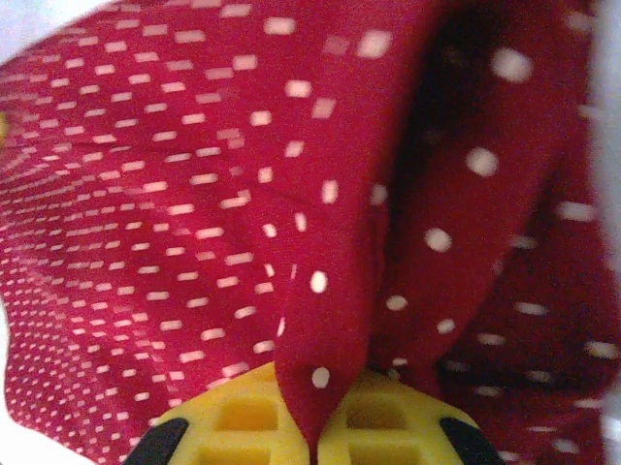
point x=272, y=129 depth value:
0.129m
closest between point x=308, y=67 and point x=474, y=259:
point x=474, y=259
point x=440, y=276 camera range:
0.093m
